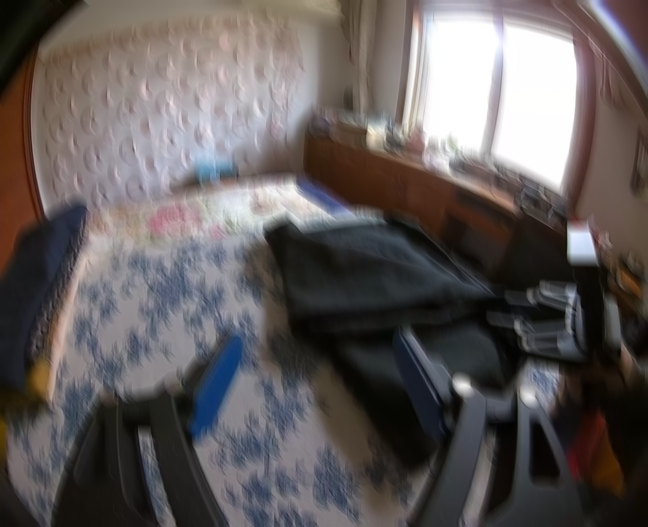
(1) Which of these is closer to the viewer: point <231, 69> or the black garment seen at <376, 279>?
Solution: The black garment seen at <376, 279>.
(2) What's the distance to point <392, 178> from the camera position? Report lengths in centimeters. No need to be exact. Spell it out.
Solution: One hundred forty-seven centimetres.
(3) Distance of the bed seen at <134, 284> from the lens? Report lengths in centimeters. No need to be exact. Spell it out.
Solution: Twenty-five centimetres.
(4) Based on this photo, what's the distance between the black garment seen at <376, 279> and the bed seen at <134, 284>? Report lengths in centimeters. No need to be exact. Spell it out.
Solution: Twenty-nine centimetres.
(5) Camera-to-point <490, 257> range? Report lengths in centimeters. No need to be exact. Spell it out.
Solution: One hundred thirty-seven centimetres.
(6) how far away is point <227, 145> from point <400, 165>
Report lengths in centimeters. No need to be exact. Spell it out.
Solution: One hundred thirty centimetres.
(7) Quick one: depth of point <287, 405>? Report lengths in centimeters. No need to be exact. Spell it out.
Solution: Seventeen centimetres.
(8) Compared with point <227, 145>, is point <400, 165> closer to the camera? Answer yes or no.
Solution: Yes.
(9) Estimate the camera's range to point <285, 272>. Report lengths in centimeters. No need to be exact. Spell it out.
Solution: Twenty-nine centimetres.
